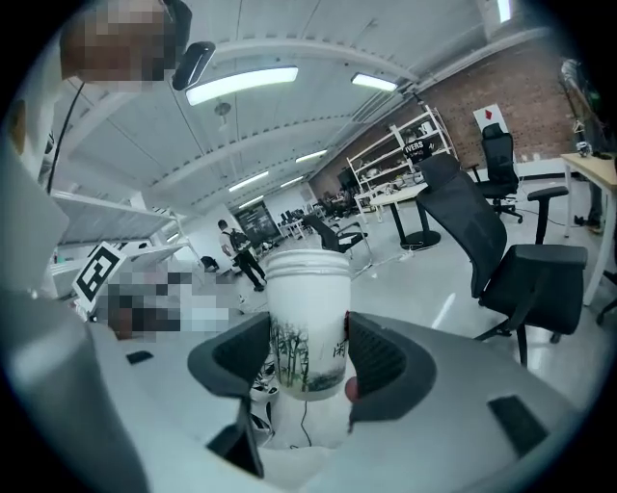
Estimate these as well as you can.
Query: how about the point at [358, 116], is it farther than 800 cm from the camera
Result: No
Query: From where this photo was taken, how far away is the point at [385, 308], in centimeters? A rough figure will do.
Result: Looks like 114 cm.
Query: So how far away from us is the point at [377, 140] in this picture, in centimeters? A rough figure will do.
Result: I'd estimate 382 cm.
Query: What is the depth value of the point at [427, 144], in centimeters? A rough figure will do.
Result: It's about 214 cm away.
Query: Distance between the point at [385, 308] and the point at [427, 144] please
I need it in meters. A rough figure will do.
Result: The distance is about 3.32 m.
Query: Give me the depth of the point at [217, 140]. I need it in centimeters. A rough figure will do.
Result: Estimated at 205 cm.
